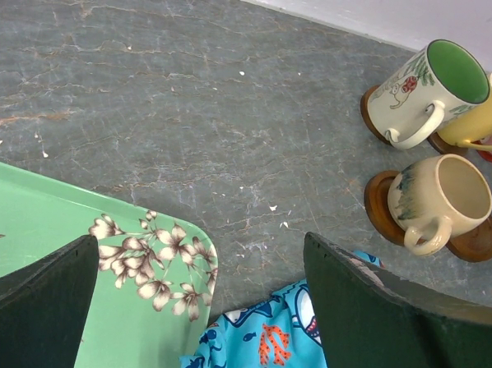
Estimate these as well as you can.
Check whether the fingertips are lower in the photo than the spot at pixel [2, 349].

No.

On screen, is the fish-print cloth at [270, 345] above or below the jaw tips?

In the image, the fish-print cloth at [270, 345] is below the jaw tips.

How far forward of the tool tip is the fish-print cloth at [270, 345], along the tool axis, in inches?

Something like 1.1 in.

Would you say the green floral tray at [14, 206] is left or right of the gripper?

Left, judging by the image.

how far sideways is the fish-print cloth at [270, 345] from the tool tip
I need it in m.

0.068 m right.

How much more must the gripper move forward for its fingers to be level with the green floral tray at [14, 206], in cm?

The green floral tray at [14, 206] is 13.3 cm ahead.

